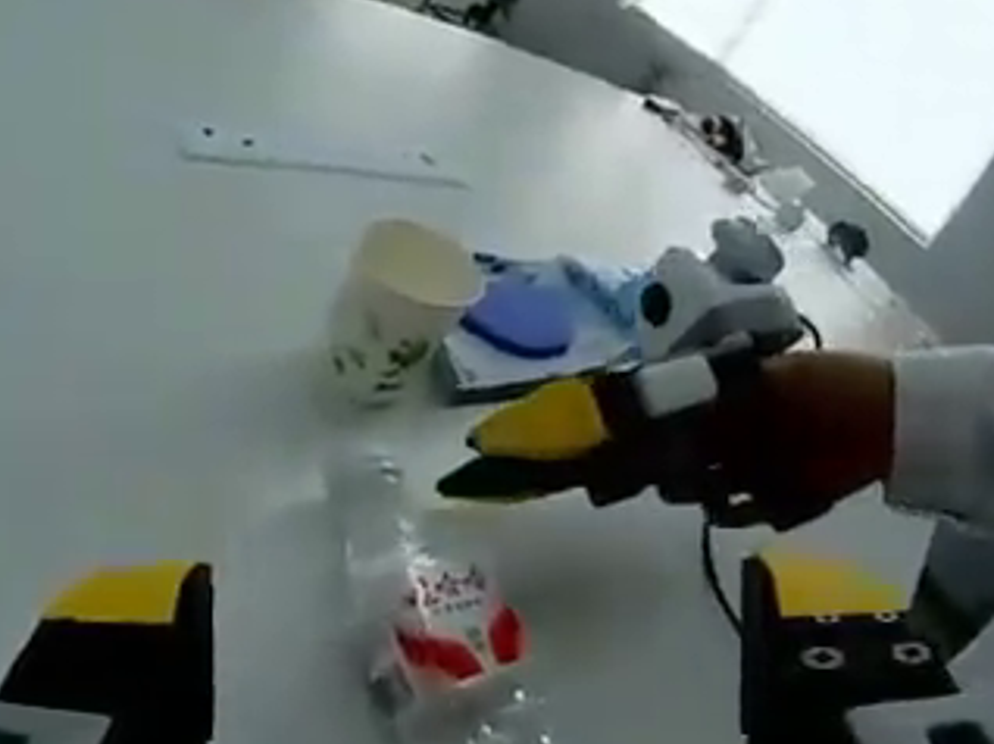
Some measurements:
Suppose the fingers open to 3cm. Is the paper cup narrow enough to slip between them? Yes or no? Answer: No.
How far should the plastic bottle at (439, 642) move left/right, up/down and forward/back, in the camera's frame, to reach where the paper cup at (398, 301) is? Answer: Left: 2.3cm, up: 10.9cm and forward: 10.4cm.
